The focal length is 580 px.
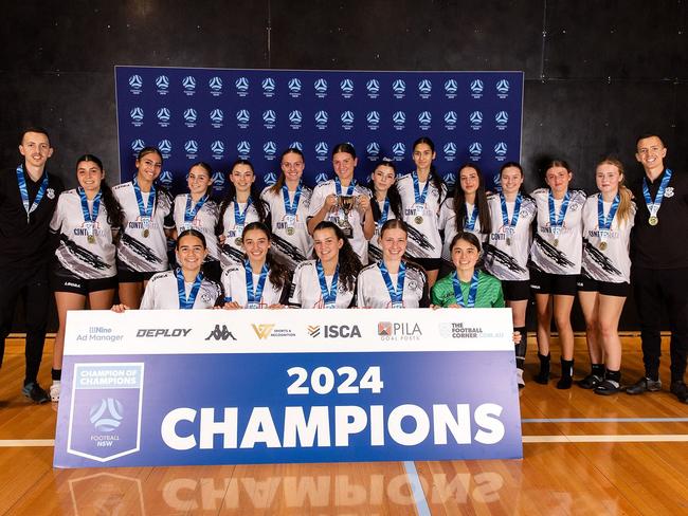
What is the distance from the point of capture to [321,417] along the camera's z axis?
321 centimetres

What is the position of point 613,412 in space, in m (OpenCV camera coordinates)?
(1.97, 1.13, 4.25)

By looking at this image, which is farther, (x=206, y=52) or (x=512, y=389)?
(x=206, y=52)

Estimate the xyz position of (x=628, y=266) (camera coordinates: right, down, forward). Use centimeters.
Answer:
(224, 7, 459)

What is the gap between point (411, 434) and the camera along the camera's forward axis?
10.5 ft

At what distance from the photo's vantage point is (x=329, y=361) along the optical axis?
327 centimetres

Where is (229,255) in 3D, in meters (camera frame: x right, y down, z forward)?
(-0.96, -0.02, 4.88)

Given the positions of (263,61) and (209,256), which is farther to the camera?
(263,61)

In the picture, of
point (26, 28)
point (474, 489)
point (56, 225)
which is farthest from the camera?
point (26, 28)

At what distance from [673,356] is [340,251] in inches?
113

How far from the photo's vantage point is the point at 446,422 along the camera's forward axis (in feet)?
10.6

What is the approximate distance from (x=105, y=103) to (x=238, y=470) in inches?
171

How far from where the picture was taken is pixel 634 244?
15.2ft

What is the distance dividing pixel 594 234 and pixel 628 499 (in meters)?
2.30

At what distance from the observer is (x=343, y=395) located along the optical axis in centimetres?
323

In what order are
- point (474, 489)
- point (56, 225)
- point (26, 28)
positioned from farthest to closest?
point (26, 28)
point (56, 225)
point (474, 489)

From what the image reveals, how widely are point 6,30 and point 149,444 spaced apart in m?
4.89

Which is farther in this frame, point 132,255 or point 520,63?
point 520,63

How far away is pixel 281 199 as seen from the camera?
507cm

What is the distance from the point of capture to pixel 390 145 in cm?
609

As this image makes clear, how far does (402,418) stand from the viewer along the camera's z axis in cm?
322

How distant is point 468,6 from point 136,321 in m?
4.76

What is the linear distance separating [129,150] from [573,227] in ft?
14.3
